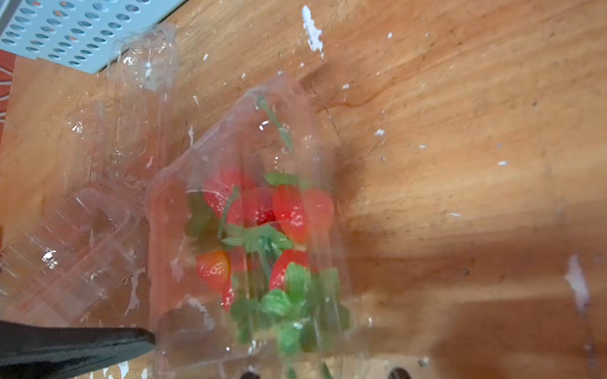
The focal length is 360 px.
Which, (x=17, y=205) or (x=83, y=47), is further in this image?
(x=17, y=205)

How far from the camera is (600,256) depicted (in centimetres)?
8.3

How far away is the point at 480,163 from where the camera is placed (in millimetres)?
105

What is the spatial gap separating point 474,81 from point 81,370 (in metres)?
0.175

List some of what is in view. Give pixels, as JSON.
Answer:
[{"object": "empty container", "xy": [89, 230]}]

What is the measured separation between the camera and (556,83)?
95 mm

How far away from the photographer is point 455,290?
10.4 cm

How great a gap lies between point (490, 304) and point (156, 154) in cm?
21.8

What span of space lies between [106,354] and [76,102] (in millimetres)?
323

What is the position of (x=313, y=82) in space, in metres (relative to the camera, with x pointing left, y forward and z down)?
(-0.005, 0.158, -0.044)

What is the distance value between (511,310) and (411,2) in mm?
104

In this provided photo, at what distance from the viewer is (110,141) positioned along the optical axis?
30.6cm

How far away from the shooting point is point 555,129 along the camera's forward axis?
0.093 m

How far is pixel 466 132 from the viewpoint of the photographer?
10.9 centimetres

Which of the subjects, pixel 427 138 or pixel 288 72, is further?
pixel 288 72

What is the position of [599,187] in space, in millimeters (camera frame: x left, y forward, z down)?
(-74, 85, 0)

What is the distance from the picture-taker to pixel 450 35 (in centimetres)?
11.8

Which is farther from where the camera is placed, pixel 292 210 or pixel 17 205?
pixel 17 205
